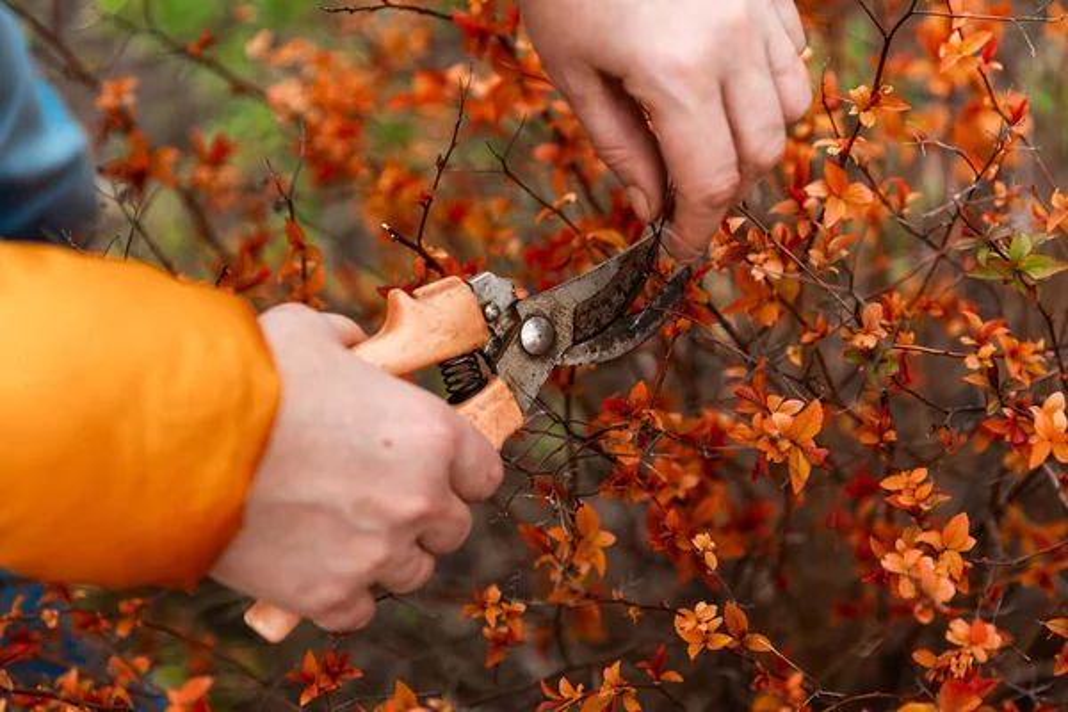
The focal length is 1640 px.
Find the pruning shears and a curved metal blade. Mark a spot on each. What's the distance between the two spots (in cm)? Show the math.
Pruning shears: pixel (508, 344), depth ≈ 58.7 cm
Curved metal blade: pixel (575, 315), depth ≈ 60.0 cm
Difference in the image plane ≈ 2.7 cm
Depth difference = 60.0 − 58.7 = 1.3 cm
Distance = √(difference in the image plane² + depth difference²) = √(2.7² + 1.3²) = 3.0 cm
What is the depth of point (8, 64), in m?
0.816
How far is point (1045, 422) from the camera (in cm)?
57.1
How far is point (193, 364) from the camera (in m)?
0.496
